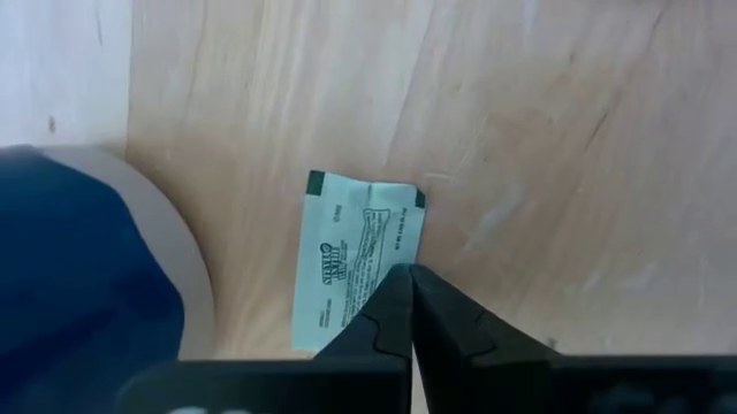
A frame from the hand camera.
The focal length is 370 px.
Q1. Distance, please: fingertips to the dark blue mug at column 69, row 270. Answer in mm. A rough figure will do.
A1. 81

